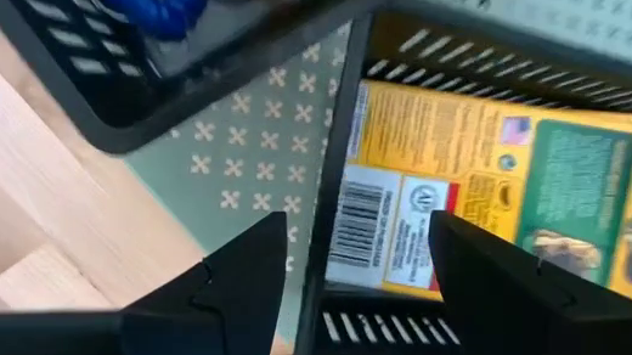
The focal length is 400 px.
Question: Which is farther from the spot the photo was taken from, the surface at (543, 354) or the surface at (443, 161)?
Answer: surface at (443, 161)

Question: Where along the depth axis is the surface at (624, 16), counting from the camera (cm)? Digits only.
Answer: 17.0

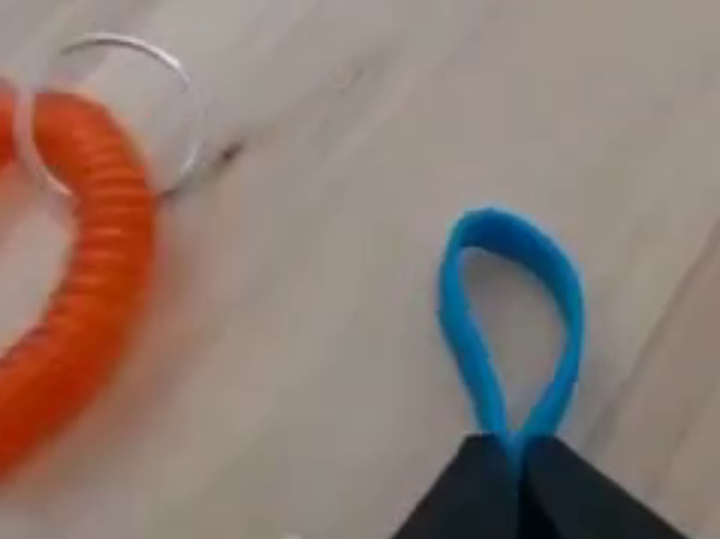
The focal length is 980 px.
Question: Where along the depth axis is the surface at (266, 335), counting from the camera (cm)? Digits only.
Answer: 12.4

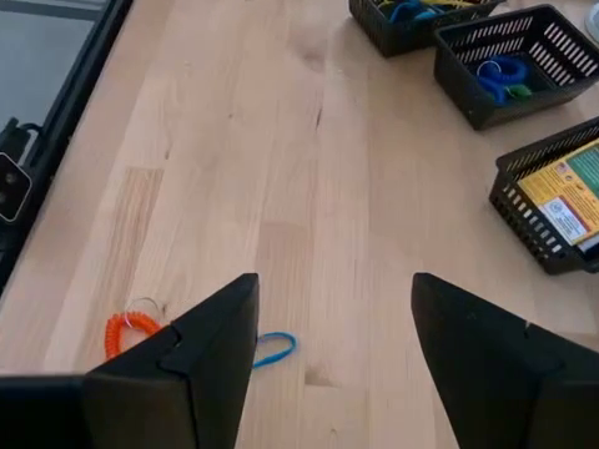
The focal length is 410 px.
Question: Where along the depth axis is the surface at (90, 275), counting from the camera (cm)? Digits only.
Answer: 32.0

